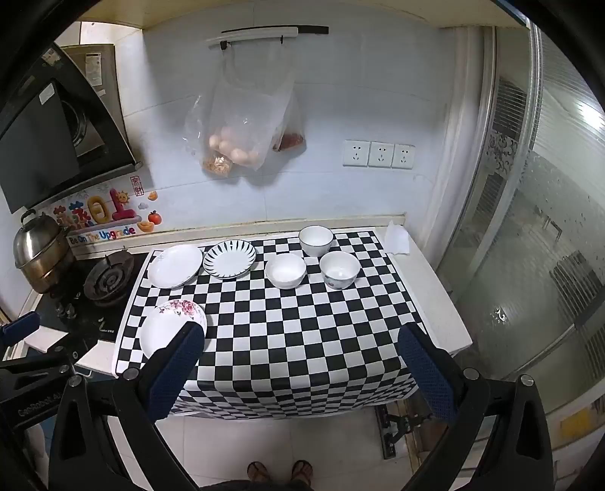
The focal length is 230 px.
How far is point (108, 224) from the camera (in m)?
0.738
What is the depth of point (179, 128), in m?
0.562
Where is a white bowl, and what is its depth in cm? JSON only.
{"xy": [284, 270], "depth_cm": 68.5}
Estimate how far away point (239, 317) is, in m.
0.585
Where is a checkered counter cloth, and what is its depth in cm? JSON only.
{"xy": [314, 348], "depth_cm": 51.9}
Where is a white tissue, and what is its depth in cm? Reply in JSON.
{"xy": [397, 237], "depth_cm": 78.2}
